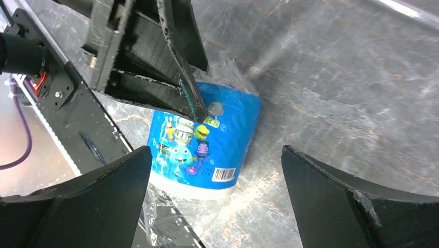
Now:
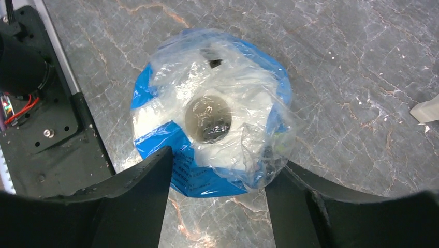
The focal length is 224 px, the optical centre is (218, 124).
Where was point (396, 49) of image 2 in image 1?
out of view
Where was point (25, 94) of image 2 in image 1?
[37, 72]
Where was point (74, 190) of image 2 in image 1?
[85, 127]
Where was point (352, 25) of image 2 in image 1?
out of view
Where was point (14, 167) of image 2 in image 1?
[51, 122]
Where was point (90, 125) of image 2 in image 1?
[82, 82]
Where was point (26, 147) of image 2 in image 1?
[51, 108]
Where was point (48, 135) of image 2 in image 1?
[59, 95]
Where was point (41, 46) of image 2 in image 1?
[34, 35]
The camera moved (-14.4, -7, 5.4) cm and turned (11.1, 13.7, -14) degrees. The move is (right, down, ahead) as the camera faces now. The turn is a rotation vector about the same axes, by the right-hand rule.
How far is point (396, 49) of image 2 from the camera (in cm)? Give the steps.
Match in image 1: out of view, so can't triangulate
Estimated depth ≈ 25.6 cm
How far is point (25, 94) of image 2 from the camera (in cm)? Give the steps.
Match in image 1: (37, 72)
Lens distortion: small
Corrected for the turn = (37, 72) rotated by (-11.1, -13.7, 14) degrees = (-42, 51)
Disparity in x = -42 - 25 = -67 px
Pixels from centre = -42 - 218 = -260 px
Depth = (focal length × move right - pixels from centre × move ahead) / disparity = (224 × (-14.4) - (-260) × 5.4) / (-67) = (-3225.6 - (-1404)) / (-67) = -1821.6 / (-67) = 27.2 cm
